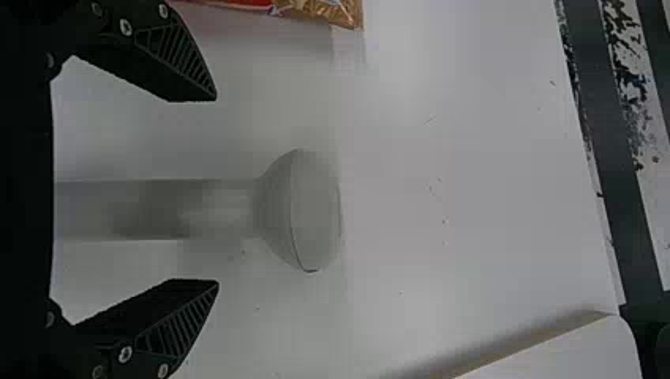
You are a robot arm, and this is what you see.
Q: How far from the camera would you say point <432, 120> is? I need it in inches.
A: The depth is 11.9 inches.
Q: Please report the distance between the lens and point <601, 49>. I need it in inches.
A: Somewhere near 72.2 inches.
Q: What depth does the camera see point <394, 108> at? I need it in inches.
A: Close to 11.3 inches.
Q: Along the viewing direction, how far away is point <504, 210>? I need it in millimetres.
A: Estimated at 318 millimetres.
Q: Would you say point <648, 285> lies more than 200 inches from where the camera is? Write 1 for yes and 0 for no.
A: 0
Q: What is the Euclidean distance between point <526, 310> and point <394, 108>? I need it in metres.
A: Estimated: 0.217 metres.
